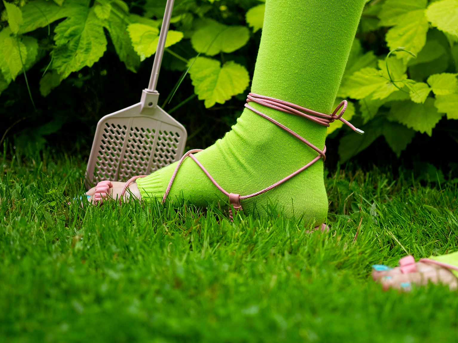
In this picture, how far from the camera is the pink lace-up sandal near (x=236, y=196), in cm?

About 68.0 cm.

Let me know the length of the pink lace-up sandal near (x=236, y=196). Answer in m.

I'd put the pink lace-up sandal near (x=236, y=196) at 0.262 m.

